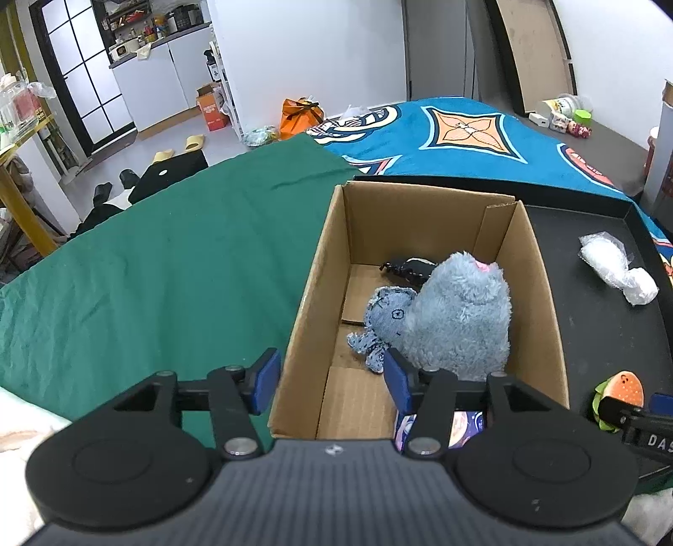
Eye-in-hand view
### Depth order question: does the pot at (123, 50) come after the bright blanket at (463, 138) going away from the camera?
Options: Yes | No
Yes

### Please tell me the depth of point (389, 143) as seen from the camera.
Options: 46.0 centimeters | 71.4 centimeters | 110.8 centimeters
46.0 centimeters

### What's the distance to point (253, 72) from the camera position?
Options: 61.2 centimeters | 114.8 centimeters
114.8 centimeters

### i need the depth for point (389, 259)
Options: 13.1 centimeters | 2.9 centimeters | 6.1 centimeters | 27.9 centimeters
27.9 centimeters

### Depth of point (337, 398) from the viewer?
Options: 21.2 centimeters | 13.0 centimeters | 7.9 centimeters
21.2 centimeters

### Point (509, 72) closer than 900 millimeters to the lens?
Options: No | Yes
Yes

